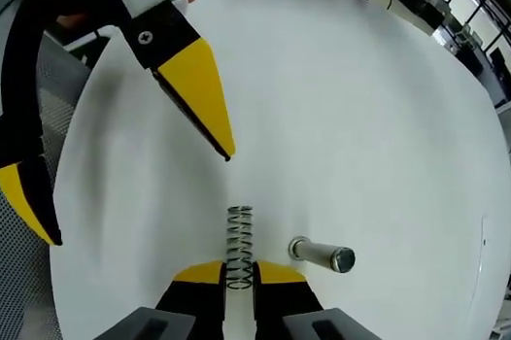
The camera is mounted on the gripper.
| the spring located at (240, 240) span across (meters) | 0.016 |
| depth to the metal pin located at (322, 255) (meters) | 0.080 |
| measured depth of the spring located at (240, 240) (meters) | 0.122 |
